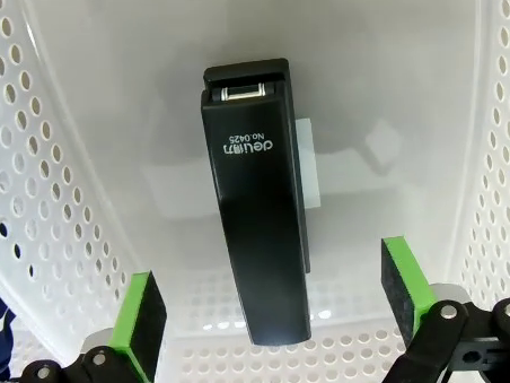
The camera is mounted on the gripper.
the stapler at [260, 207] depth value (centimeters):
14
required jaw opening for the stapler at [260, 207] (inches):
1
